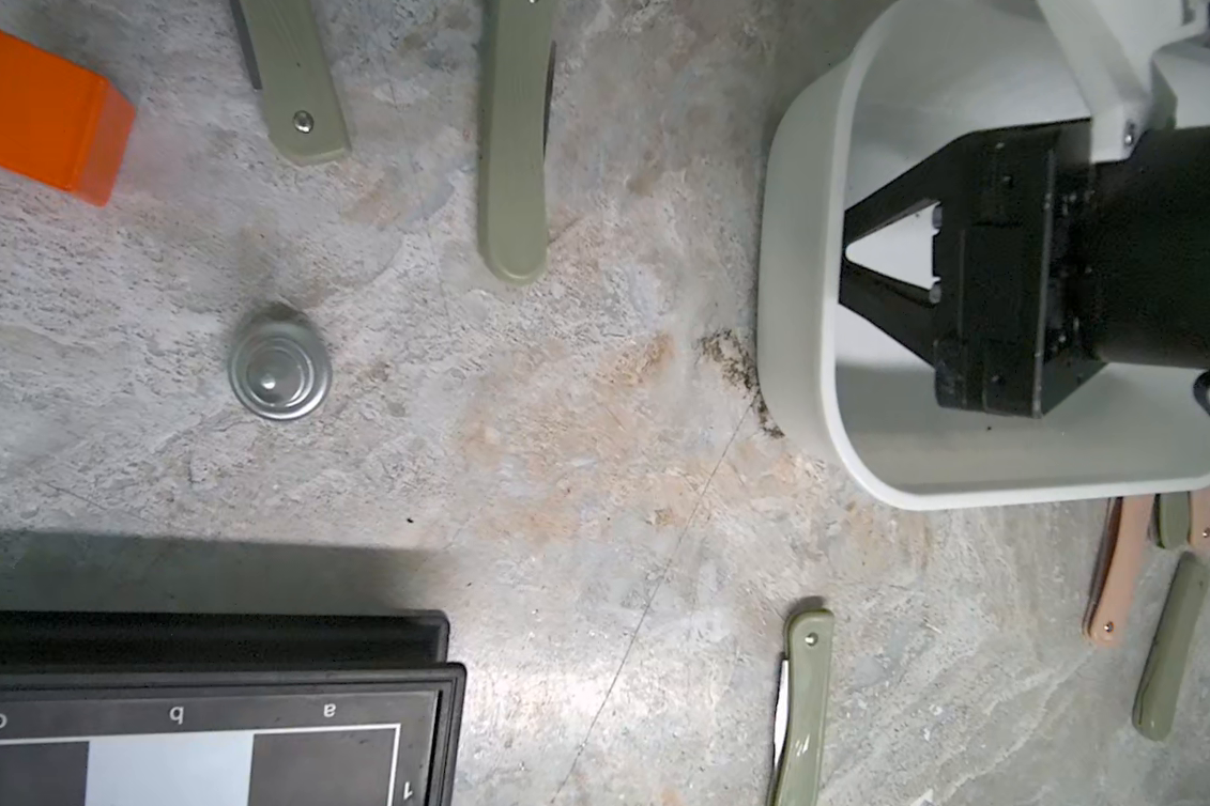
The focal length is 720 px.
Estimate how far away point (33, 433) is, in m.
0.209
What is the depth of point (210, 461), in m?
0.227
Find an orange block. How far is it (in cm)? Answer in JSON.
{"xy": [35, 112], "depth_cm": 17.6}
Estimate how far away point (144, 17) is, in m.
0.206
